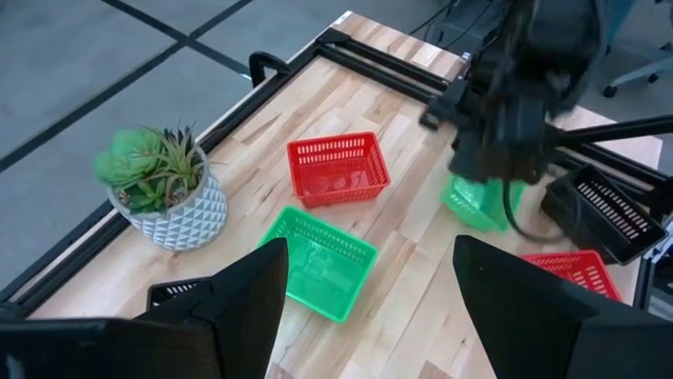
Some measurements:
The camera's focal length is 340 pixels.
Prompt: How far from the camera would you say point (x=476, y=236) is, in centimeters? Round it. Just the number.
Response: 57

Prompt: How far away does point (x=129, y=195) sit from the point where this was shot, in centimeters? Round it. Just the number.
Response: 43

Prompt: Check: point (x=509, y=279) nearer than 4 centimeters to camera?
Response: No

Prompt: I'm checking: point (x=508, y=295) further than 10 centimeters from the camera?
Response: No

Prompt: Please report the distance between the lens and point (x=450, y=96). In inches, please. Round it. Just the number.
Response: 28

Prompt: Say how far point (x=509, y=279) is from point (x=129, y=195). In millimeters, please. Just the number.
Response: 472

